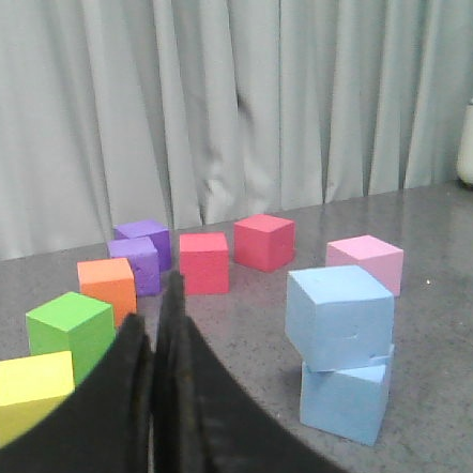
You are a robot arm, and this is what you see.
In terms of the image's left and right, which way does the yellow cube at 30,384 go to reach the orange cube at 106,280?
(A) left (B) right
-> (B)
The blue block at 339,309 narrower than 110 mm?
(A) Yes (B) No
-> (A)
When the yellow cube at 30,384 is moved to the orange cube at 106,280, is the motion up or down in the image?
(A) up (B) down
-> (A)
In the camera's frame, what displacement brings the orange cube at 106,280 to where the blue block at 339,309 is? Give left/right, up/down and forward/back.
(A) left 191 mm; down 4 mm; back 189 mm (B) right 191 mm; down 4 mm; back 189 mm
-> (B)
